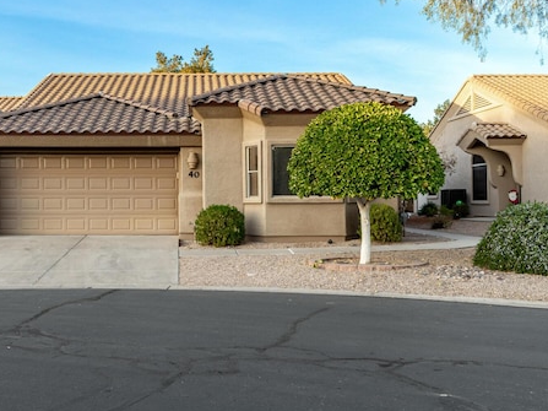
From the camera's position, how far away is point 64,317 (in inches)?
314

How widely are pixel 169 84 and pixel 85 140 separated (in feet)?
32.3

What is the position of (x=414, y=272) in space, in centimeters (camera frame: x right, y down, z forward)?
(260, 125, 1189)

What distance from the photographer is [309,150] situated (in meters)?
12.3

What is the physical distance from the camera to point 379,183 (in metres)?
11.6

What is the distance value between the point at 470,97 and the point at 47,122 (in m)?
18.0

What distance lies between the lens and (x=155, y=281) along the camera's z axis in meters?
11.2

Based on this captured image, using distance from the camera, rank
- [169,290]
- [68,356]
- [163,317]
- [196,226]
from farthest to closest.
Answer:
[196,226], [169,290], [163,317], [68,356]

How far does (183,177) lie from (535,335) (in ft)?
37.1

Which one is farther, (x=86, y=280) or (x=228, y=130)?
(x=228, y=130)

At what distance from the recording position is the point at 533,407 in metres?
4.94

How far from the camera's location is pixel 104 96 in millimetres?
19830

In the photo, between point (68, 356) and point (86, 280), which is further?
point (86, 280)

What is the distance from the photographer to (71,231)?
683 inches

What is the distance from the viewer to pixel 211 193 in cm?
1640

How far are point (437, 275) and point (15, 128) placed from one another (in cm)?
1157

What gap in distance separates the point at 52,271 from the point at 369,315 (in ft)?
21.5

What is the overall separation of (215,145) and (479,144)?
1236 cm

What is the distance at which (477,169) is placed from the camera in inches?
1037

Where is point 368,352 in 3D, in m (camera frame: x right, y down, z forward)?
(0.94, 1.47, 6.43)

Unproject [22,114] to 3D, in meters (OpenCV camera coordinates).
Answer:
(-7.22, -2.61, 17.67)

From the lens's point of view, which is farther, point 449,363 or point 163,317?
point 163,317

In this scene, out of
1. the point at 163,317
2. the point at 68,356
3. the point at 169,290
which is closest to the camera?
the point at 68,356
